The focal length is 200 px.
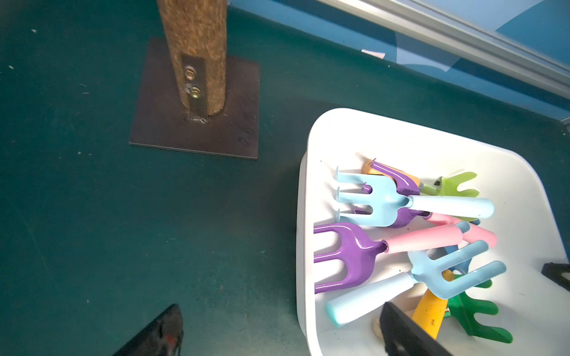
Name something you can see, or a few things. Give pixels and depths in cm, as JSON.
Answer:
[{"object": "dark square base plate", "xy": [154, 129], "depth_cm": 22.6}]

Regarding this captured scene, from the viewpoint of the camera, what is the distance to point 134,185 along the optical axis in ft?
0.685

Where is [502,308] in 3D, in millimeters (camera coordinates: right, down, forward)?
(272, 139, 244)

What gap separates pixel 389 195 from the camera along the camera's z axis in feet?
0.827

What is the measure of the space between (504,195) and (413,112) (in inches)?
6.62

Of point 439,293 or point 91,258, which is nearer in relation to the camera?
point 91,258

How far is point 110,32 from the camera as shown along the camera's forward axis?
24.3 cm

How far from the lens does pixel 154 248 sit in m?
0.199

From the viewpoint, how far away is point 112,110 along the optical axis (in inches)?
8.72

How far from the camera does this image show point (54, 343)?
0.540ft

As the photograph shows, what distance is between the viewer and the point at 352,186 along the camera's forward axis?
0.265 m

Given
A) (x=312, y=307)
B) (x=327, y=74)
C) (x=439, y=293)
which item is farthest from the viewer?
(x=327, y=74)

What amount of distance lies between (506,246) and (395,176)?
0.171 metres

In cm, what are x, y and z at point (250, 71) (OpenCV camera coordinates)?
(-4.4, -15.1, 27.8)

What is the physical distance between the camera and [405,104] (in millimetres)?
340

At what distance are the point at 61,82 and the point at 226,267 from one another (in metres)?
0.259

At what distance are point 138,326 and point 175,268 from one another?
0.171 feet

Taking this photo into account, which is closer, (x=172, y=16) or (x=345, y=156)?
(x=172, y=16)
